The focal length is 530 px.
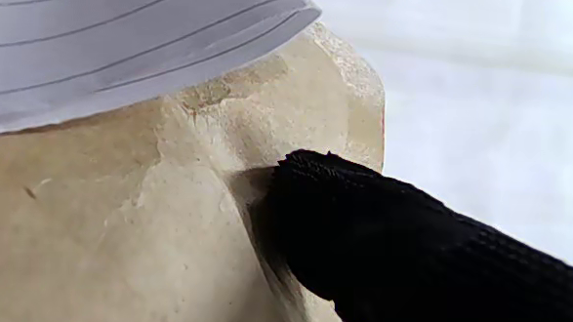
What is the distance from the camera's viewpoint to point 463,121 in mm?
657

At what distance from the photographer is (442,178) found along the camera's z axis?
0.61 metres

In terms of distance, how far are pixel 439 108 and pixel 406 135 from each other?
0.06m

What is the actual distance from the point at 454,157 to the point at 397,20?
184mm

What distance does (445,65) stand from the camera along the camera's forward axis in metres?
0.68

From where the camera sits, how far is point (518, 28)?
746 millimetres

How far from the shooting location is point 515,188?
2.102ft

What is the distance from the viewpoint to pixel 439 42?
0.70 m

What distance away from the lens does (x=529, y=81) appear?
2.341 ft

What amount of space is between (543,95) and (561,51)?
0.272ft

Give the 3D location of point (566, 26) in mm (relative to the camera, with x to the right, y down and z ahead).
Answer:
(357, -175, 775)

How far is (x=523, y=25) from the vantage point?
0.75 metres

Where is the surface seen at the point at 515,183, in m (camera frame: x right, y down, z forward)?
(0.247, 0.026, 0.643)

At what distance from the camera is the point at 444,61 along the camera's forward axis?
68.5 centimetres

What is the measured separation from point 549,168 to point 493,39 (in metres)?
0.17

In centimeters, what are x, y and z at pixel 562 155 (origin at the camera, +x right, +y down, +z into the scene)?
(31.2, -0.5, 68.3)
